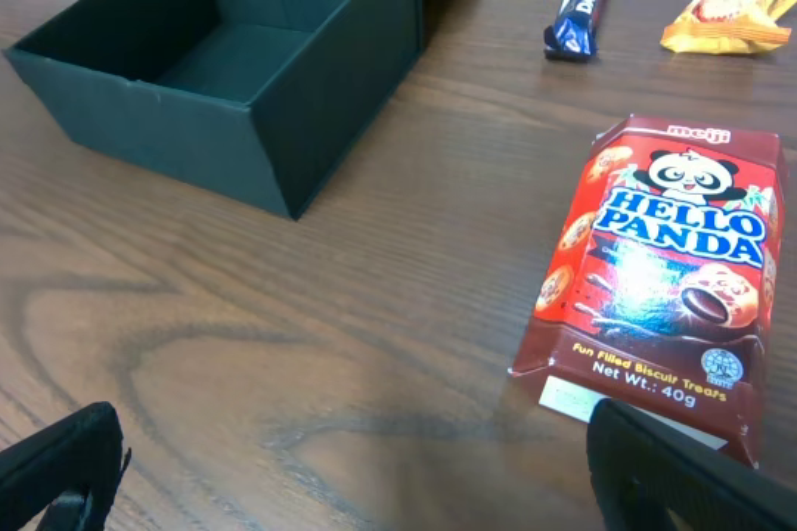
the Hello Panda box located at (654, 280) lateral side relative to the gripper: right
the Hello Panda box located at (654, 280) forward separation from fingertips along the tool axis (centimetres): 8.3
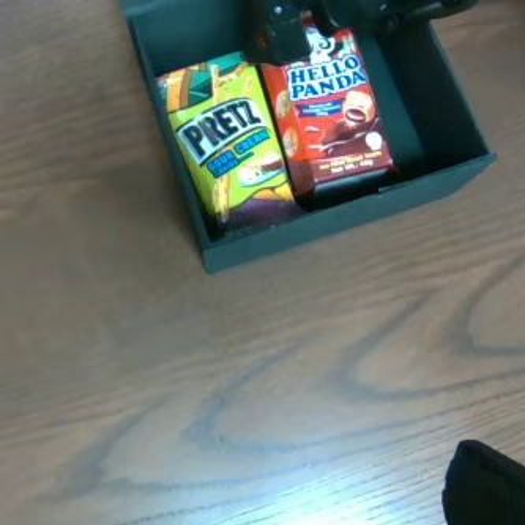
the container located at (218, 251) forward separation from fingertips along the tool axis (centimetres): 24.1
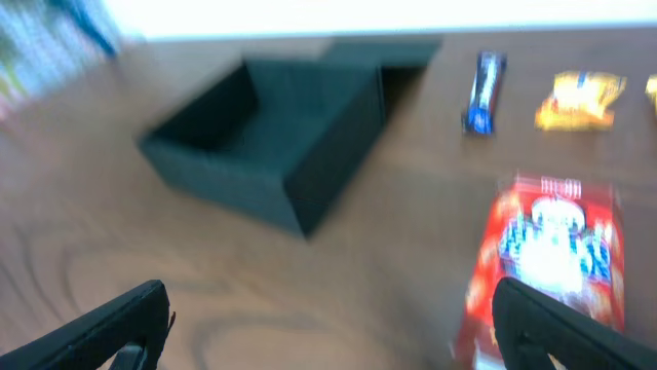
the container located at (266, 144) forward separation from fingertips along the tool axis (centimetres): 33.4
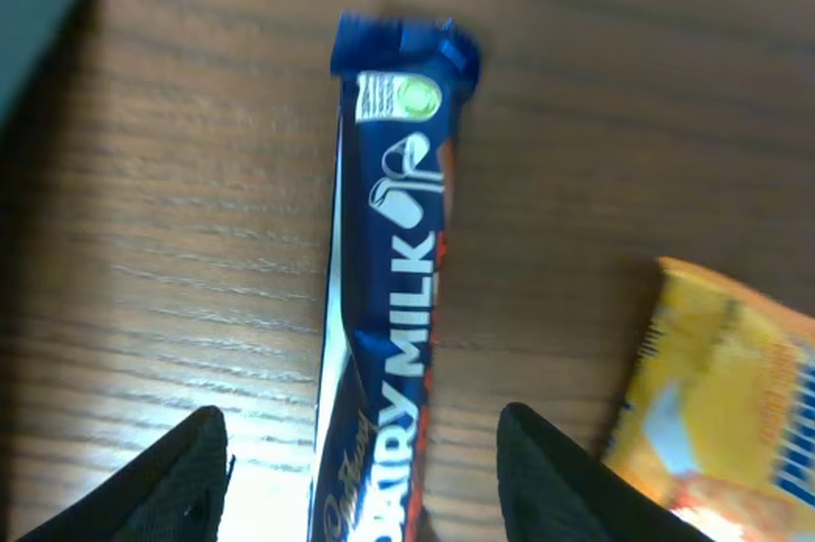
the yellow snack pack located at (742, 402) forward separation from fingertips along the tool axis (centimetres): 1.5
